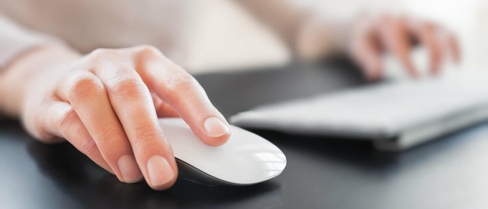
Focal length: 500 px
Q: Find the distance between the white computer mouse and the camera. Answer in centimeters.
A: approx. 28.4 cm
